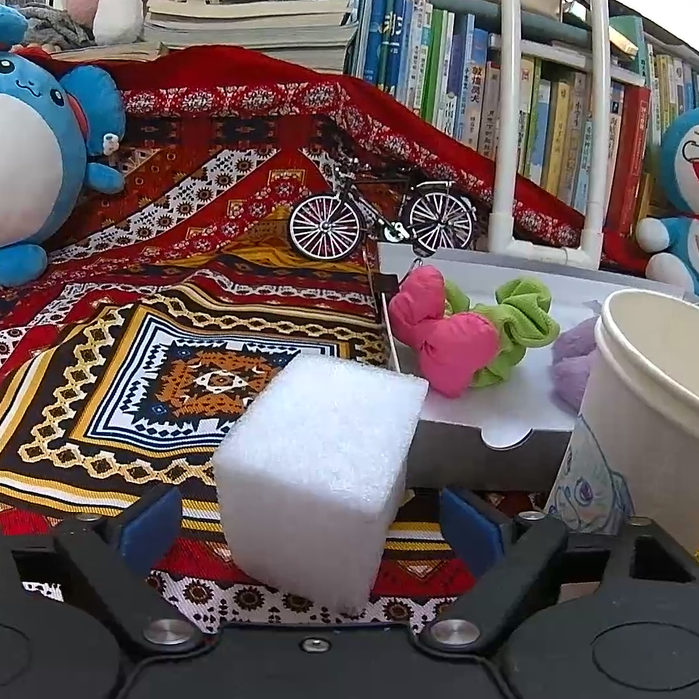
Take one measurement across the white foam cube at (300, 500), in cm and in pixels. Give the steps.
Real span: about 7.6 cm
Endpoints: (271, 585), (348, 361)
Span in the image = sqrt((348 - 271)^2 + (585 - 361)^2) = 237 px
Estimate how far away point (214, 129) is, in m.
0.398
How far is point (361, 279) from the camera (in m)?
0.383
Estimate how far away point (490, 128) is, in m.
0.452
